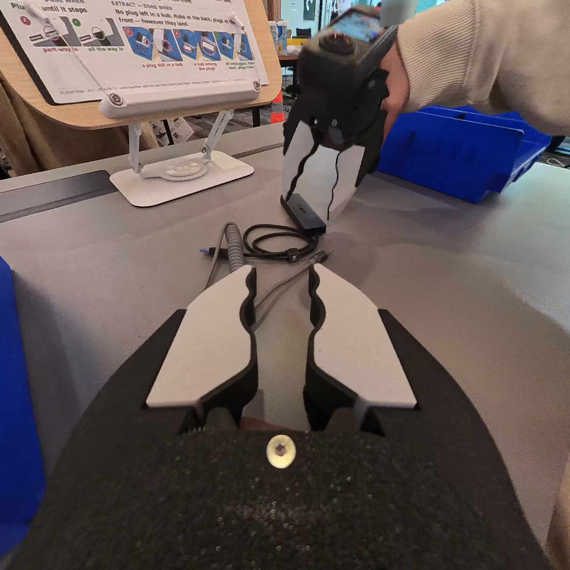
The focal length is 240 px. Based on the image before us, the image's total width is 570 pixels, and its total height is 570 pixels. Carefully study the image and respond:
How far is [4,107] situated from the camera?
3.063ft

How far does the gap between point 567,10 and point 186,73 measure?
0.378 m

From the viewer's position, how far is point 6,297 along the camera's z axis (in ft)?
0.711

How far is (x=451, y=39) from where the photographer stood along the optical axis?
0.742 feet

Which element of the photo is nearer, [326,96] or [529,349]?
[326,96]

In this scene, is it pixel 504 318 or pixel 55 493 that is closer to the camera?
pixel 55 493

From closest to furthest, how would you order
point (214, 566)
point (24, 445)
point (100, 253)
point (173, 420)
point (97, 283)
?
point (214, 566) → point (173, 420) → point (24, 445) → point (97, 283) → point (100, 253)

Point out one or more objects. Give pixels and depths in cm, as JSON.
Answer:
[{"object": "white stand", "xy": [181, 173], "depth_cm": 42.5}]

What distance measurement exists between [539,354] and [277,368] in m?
0.217

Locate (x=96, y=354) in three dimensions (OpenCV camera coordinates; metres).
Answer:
(-0.155, 0.057, 0.196)

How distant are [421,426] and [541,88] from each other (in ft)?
1.138

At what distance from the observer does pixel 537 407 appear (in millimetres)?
170

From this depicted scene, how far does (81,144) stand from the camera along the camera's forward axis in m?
1.255

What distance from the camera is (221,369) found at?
70 millimetres

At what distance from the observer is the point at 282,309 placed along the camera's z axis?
9.04 inches

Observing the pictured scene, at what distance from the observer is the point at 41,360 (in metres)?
0.193

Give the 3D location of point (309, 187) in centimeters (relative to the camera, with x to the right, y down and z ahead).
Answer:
(4.3, -16.9, 41.5)
